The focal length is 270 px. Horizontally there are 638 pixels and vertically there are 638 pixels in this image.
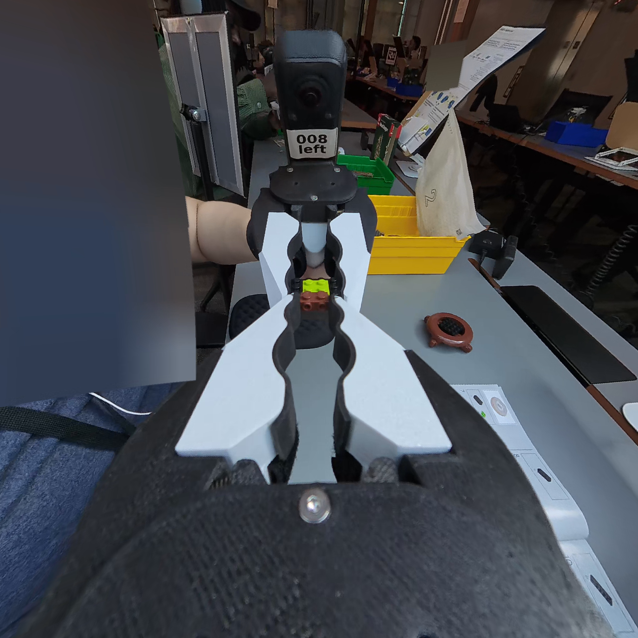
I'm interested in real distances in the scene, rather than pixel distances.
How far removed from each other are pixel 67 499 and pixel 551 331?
728 millimetres

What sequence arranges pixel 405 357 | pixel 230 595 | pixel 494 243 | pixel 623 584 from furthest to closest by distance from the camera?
pixel 494 243 > pixel 623 584 > pixel 405 357 > pixel 230 595

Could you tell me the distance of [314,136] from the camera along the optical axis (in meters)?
0.208

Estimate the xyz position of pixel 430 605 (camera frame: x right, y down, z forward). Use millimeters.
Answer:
(16, 42, 39)

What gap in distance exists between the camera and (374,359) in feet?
0.296

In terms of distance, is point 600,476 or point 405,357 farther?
point 600,476

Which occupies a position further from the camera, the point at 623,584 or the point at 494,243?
the point at 494,243

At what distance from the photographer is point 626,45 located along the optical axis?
15.432 feet

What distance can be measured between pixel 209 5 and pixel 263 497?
1.189 metres

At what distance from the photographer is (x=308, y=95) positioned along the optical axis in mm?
175

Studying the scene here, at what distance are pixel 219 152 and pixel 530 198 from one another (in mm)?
2423

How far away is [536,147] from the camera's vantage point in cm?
176.6

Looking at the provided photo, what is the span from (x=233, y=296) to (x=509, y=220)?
269.5 cm

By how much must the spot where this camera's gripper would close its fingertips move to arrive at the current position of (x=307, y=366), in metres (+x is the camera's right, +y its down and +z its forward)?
(-0.017, 0.089, 0.274)

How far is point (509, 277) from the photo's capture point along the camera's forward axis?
2.127 ft

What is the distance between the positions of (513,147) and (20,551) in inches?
111.24

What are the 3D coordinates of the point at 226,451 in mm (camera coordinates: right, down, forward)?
(-22, 31, 63)

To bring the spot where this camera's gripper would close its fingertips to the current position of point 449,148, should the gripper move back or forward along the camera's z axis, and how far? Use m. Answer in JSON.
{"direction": "forward", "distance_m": 0.397}

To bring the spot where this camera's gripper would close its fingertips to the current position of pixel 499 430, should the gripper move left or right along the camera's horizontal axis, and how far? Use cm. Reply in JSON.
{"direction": "right", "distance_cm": 25.4}

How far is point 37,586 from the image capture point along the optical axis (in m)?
0.194

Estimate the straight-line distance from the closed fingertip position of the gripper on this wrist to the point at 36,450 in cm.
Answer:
23.0

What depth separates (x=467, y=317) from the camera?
53.6 centimetres

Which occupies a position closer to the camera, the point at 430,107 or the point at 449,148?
the point at 449,148

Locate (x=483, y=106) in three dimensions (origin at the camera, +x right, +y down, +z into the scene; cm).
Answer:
(189.7, -244.7, 307.8)

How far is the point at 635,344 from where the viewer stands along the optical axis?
1568mm

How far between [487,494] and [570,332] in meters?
0.658

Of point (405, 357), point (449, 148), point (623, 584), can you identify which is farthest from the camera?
point (449, 148)
